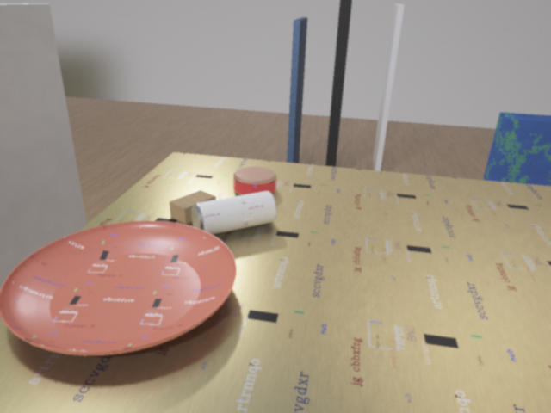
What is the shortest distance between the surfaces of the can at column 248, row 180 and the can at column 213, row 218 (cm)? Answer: 6.6
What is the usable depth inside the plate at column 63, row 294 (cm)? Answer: 2.9
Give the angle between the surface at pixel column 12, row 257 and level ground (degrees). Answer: 90
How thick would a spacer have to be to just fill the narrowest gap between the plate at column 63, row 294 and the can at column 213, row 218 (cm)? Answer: 1.4
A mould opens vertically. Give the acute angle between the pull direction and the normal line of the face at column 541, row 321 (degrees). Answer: 0
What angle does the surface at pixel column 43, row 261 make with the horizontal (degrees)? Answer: 36
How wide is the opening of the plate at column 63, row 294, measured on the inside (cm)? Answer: 27.5
